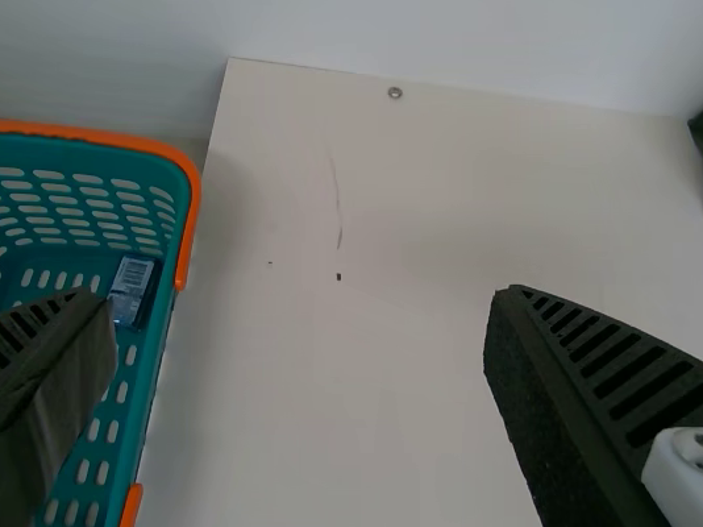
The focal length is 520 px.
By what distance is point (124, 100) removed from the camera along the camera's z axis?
0.57 m

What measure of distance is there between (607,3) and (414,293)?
0.980 ft

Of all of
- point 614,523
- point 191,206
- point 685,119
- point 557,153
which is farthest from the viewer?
point 685,119

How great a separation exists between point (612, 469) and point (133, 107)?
624 mm

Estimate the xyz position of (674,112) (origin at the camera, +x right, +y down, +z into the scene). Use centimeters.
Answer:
(34.2, -16.0, 54.7)

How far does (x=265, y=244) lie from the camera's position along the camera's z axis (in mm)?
431

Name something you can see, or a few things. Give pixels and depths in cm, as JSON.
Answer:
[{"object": "small dark box", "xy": [133, 293], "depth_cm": 52.1}]

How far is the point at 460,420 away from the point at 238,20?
1.318 feet

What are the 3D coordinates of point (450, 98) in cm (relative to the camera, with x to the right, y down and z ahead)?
(10.1, -16.9, 52.3)

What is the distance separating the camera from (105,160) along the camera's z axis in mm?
419

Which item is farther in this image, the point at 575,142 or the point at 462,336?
the point at 575,142

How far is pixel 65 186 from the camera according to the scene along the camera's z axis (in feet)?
1.48

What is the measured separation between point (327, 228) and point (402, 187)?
0.08 m

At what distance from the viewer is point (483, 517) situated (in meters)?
0.36

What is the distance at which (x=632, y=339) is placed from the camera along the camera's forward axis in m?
0.09

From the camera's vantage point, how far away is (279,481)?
358 mm

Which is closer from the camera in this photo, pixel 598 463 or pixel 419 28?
pixel 598 463

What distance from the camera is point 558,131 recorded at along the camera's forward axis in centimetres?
52.3
